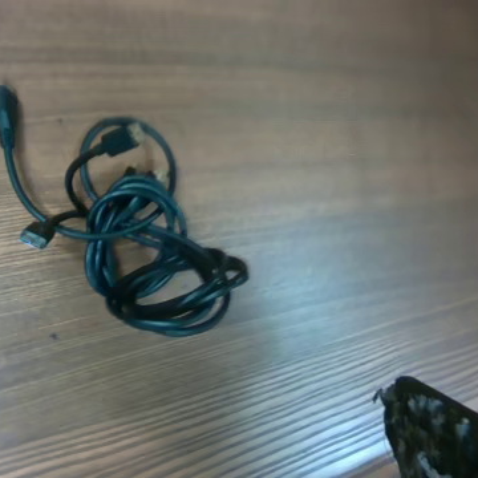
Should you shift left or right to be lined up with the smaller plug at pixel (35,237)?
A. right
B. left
B.
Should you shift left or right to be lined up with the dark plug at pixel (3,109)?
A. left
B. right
A.
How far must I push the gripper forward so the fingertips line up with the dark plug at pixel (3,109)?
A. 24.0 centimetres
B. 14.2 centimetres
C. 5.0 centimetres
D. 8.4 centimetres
A.
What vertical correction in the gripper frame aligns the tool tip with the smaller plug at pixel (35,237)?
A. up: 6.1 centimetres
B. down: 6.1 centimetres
B.
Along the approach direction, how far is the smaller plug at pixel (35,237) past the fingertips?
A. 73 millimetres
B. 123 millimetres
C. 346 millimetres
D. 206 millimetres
D.
